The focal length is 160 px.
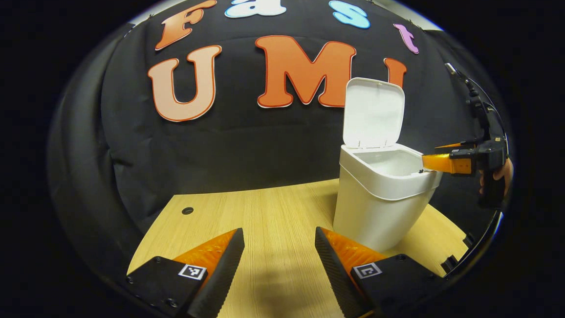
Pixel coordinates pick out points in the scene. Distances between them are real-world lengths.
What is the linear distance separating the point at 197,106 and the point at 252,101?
19.0 cm

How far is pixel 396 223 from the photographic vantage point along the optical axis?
237 mm

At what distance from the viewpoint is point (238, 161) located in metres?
0.573

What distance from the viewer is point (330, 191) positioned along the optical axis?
628 millimetres

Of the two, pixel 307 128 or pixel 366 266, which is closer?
pixel 366 266

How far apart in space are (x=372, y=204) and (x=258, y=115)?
44.1 centimetres

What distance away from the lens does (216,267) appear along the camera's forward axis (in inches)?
2.71

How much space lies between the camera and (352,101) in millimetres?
316

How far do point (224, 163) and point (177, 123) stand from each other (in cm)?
25.5

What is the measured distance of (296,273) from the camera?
281 millimetres

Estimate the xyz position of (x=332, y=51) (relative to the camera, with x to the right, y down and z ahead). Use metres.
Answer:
(0.182, -0.437, 0.413)

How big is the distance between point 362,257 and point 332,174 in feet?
1.978

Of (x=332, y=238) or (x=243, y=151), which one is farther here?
(x=243, y=151)

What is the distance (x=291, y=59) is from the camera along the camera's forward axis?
420 mm

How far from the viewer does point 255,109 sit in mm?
489

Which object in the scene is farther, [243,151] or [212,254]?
[243,151]

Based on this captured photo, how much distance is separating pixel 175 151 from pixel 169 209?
27.9 cm

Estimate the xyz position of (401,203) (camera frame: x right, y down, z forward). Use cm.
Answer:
(21.7, 8.8, 21.3)

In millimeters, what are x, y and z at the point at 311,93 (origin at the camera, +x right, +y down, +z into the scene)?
(101, -254, 488)

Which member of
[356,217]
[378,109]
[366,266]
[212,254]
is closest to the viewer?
[366,266]

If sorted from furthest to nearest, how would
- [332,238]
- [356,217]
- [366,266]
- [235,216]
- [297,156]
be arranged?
[297,156]
[235,216]
[356,217]
[332,238]
[366,266]

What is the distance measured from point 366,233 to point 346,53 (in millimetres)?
639

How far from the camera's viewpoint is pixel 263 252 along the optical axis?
352 millimetres
